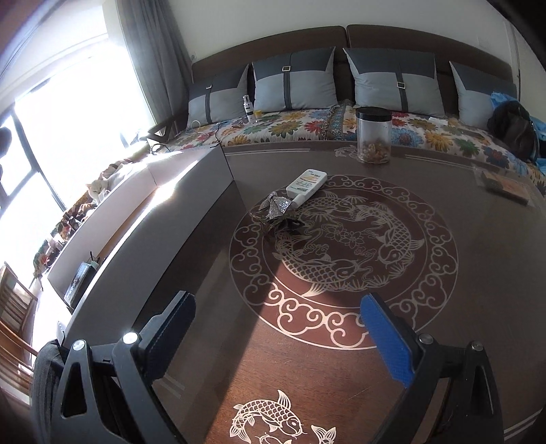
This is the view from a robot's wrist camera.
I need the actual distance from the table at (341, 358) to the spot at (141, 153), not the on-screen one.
1748 mm
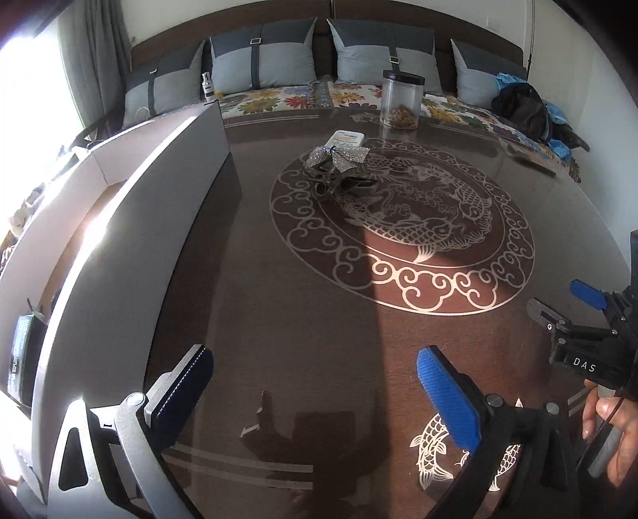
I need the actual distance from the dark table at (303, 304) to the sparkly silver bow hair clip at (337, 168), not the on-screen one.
142 mm
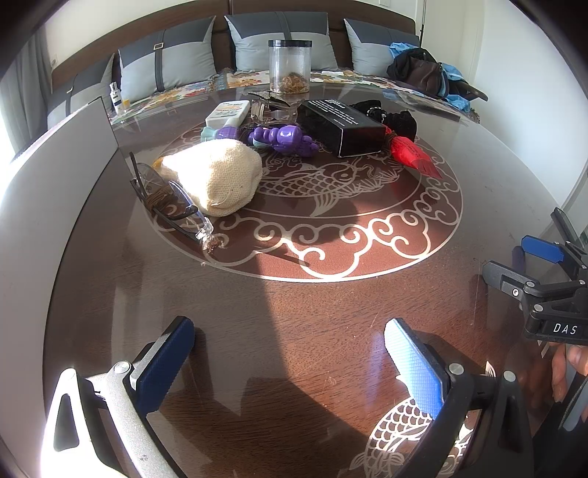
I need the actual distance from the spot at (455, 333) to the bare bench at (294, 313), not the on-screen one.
104 mm
